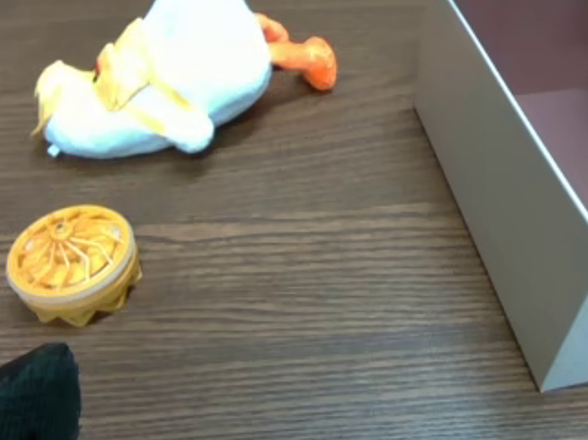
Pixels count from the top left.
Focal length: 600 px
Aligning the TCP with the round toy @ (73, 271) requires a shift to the left.
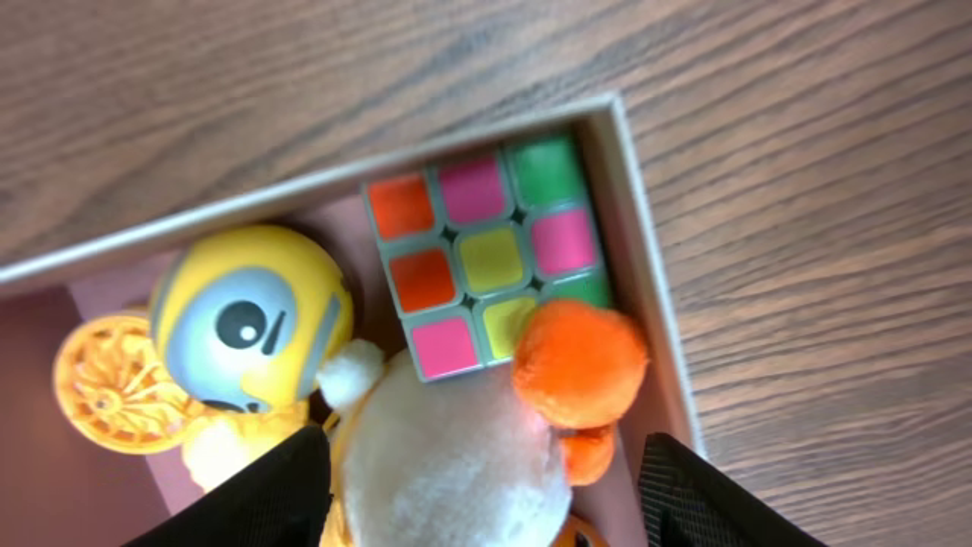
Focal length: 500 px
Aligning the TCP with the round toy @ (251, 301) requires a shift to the left.
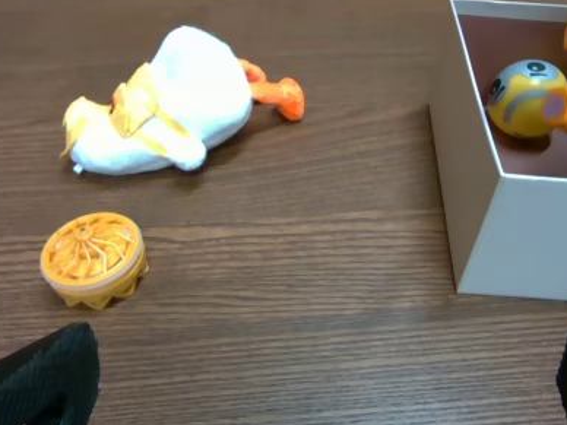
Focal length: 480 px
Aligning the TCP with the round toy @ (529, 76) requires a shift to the right.
